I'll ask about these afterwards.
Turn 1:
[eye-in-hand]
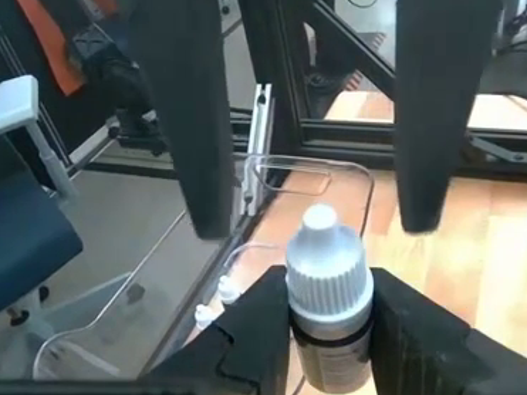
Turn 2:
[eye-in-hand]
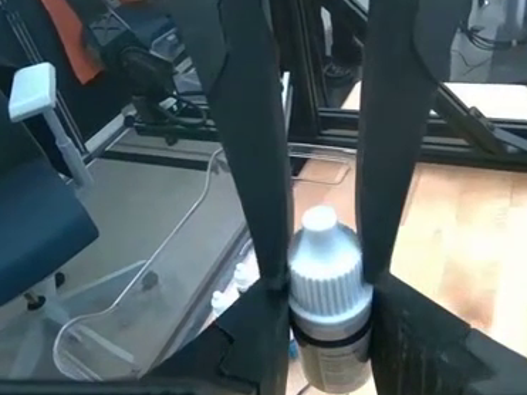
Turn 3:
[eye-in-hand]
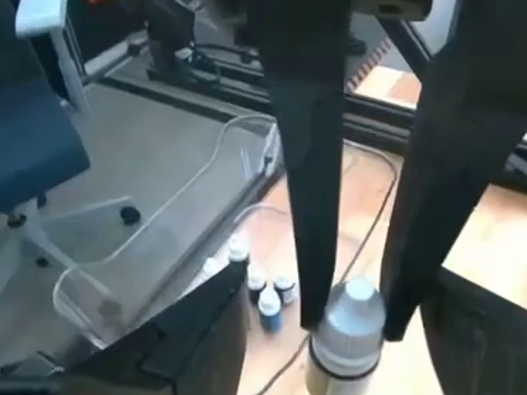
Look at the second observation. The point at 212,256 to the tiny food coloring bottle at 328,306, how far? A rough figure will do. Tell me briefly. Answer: It comes to 40 cm.
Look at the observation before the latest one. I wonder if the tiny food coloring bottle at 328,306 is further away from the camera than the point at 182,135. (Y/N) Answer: N
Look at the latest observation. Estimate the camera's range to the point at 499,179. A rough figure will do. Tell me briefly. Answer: Maybe 50 cm.
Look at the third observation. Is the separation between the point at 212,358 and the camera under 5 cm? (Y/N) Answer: N
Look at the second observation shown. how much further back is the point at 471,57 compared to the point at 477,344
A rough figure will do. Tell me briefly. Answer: Around 218 cm, I think.
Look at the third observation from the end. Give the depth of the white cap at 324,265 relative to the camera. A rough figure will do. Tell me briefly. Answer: Approximately 8 cm.
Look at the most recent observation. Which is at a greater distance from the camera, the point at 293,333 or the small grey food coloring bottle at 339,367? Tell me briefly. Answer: the point at 293,333
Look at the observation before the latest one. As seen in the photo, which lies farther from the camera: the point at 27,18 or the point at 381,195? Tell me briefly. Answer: The point at 27,18.
